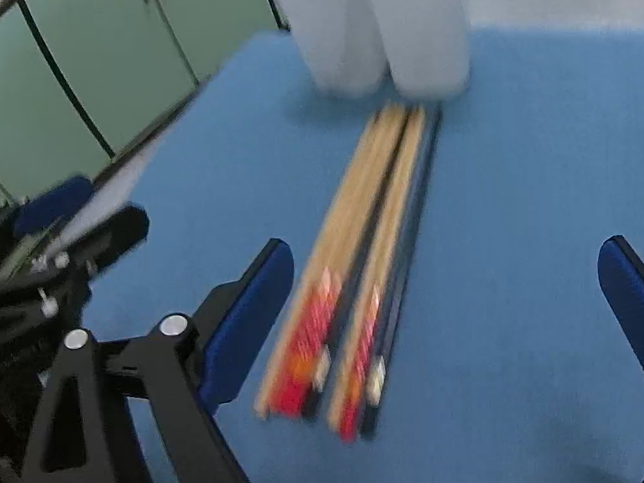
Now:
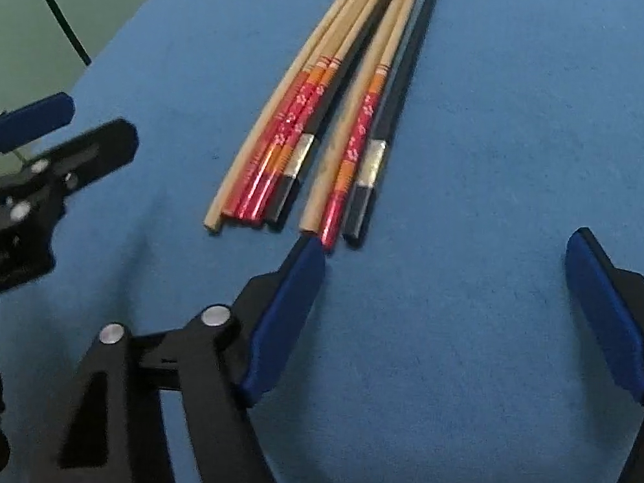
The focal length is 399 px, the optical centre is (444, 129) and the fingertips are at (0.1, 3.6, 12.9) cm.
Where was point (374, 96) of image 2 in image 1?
[373, 315]
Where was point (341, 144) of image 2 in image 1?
[351, 360]
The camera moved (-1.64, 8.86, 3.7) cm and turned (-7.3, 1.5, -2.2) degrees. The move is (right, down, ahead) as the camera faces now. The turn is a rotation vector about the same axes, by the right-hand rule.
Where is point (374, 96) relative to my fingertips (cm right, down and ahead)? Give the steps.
Same point in image 1: (373, 315)
Lens distortion: too large to triangulate
Depth by eye ≈ 16.7 cm
Right of the camera = (x − centre x) × depth / focal length = (374 − 444) × 16.7 / 399 = -2.9 cm
Down from the camera = (y − centre y) × depth / focal length = (96 − 129) × 16.7 / 399 = -1.4 cm
Offset = (right, down, depth) − fingertips = (-2.9, -1.4, 16.7) − (0.1, 3.6, 12.9) = (-3.0, -5.0, 3.8) cm
Is that point where the fingertips would close? no
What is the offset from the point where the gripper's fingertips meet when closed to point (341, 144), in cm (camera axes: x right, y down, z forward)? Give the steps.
Same point in image 1: (351, 360)
Lens distortion: too large to triangulate
Depth by eye ≈ 15.1 cm
Right of the camera = (x − centre x) × depth / focal length = (341 − 444) × 15.1 / 399 = -3.9 cm
Down from the camera = (y − centre y) × depth / focal length = (144 − 129) × 15.1 / 399 = 0.6 cm
Offset = (right, down, depth) − fingertips = (-3.9, 0.6, 15.1) − (0.1, 3.6, 12.9) = (-4.0, -3.0, 2.2) cm
Is that point where the fingertips would close? no
